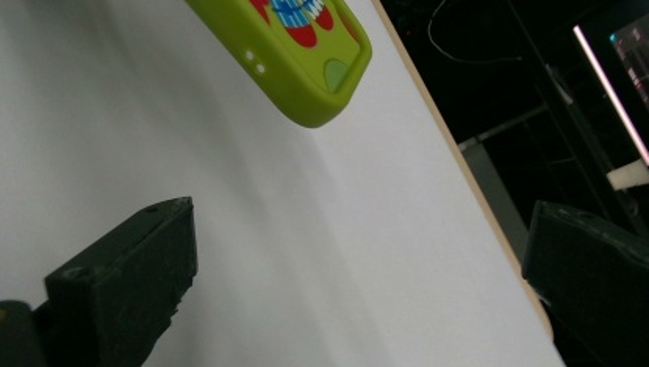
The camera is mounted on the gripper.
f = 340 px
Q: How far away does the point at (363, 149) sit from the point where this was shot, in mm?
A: 264 mm
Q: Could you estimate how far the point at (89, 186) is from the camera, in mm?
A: 122 mm
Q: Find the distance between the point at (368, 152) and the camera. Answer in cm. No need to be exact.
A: 27 cm
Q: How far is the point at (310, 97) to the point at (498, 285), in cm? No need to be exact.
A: 32 cm
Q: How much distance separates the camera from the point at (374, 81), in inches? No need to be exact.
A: 13 in
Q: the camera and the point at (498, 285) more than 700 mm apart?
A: No
